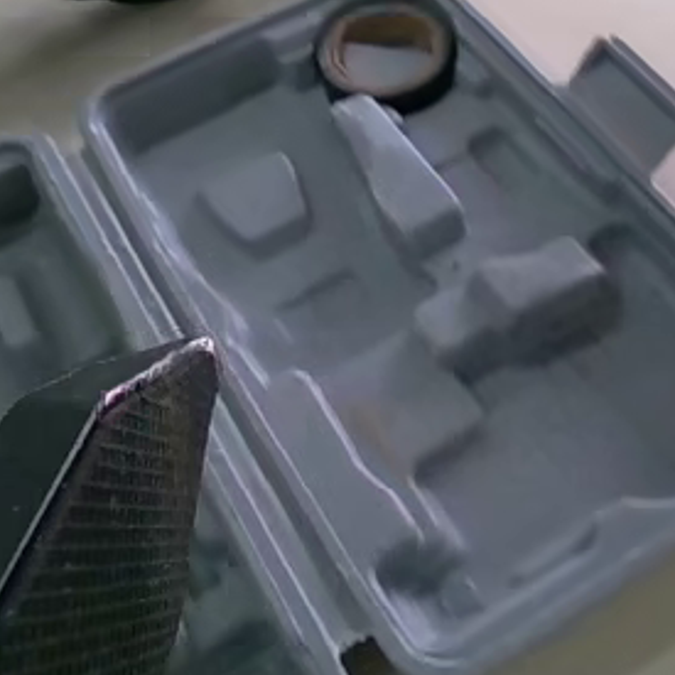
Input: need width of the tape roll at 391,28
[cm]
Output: 4.3 cm.
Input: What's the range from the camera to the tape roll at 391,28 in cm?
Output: 30.2 cm.
